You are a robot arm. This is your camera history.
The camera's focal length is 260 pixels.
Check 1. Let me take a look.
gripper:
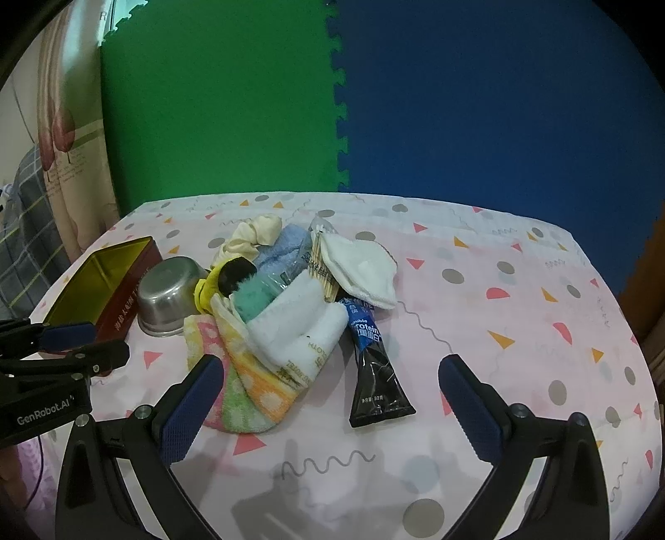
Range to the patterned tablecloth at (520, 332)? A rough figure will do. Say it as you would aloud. Two hundred thirty-two millimetres.
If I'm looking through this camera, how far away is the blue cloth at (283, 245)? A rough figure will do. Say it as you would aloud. Two hundred eighty-one millimetres.
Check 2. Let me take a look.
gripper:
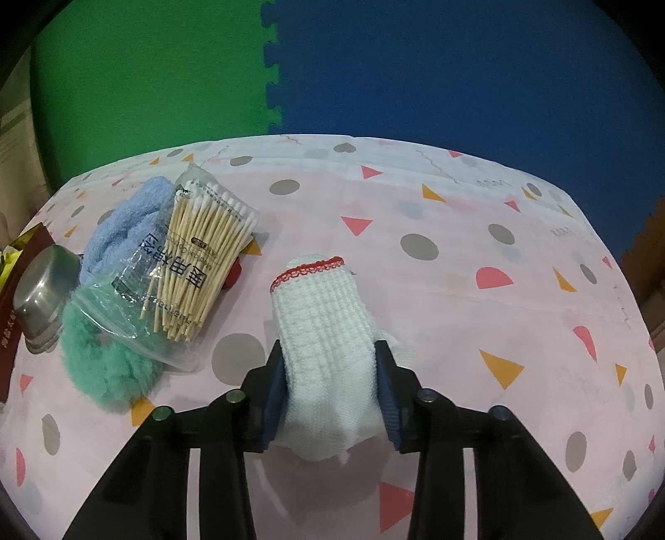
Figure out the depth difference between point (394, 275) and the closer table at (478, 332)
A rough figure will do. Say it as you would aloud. Thirty millimetres.
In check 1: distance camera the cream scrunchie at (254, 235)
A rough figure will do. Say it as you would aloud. Two hundred sixty-one millimetres.
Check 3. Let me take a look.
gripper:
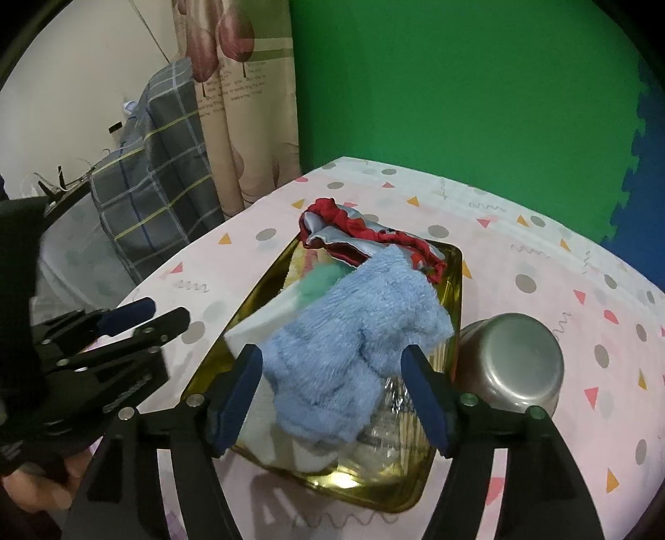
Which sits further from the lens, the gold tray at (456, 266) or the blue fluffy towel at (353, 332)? The gold tray.
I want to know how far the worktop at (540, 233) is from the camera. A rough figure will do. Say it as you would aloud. Three hundred seven millimetres.
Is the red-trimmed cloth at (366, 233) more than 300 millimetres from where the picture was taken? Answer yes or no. No.
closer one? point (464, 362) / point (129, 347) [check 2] Point (129, 347).
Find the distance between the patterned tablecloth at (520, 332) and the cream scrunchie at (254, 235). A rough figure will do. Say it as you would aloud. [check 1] Three hundred twenty millimetres.
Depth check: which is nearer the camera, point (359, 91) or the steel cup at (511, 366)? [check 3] The steel cup at (511, 366).
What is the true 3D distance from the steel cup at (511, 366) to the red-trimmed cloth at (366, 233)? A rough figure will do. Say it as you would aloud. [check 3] One hundred fifty-three millimetres.
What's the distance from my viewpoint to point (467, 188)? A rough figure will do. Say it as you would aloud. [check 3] Four hundred eighteen millimetres.
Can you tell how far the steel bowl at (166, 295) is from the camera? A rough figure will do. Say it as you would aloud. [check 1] Two hundred fifty millimetres.
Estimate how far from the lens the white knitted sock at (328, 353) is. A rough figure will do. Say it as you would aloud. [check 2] One hundred three millimetres.
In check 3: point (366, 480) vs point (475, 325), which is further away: Point (475, 325).
